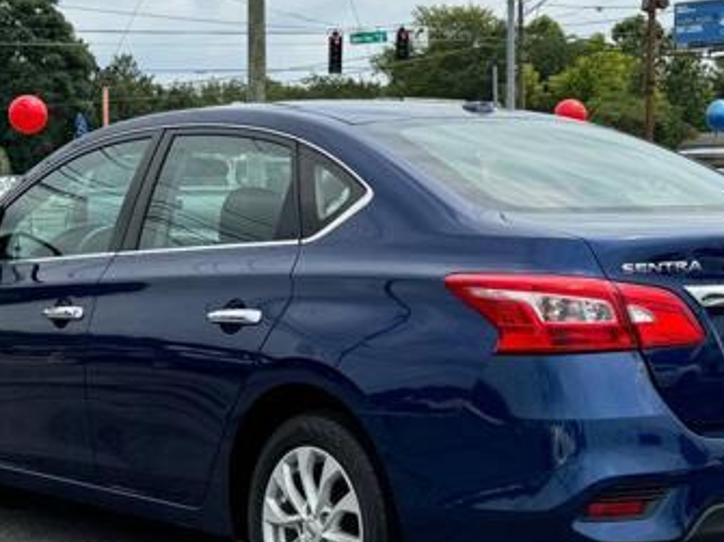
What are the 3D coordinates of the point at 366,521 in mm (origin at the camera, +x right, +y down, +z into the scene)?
(12, 696, 4311)

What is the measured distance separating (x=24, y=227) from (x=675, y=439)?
303 cm

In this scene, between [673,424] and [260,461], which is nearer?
[673,424]

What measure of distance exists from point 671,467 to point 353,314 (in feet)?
3.34

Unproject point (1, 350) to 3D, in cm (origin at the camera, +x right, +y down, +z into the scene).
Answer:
(-134, 30, 583)

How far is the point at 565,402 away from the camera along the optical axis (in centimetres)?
390

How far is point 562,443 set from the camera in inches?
154

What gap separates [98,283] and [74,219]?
46 centimetres

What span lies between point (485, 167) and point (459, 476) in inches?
44.4

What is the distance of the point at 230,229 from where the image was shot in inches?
197

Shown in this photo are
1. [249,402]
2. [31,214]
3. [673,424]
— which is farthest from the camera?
[31,214]

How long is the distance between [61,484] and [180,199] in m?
1.14

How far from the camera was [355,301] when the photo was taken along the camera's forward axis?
4408 millimetres

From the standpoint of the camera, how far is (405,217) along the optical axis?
4474 mm

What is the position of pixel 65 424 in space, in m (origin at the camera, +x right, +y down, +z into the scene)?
(-1.04, 0.54, 5.48)

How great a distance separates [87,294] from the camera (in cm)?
543

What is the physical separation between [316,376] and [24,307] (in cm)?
172

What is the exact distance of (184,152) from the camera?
5362 millimetres

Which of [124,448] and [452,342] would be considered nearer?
[452,342]

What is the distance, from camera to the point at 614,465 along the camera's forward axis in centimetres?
388

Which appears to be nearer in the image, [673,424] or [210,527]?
[673,424]

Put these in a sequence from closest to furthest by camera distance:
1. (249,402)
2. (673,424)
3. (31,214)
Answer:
(673,424)
(249,402)
(31,214)

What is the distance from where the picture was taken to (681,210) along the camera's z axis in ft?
15.2
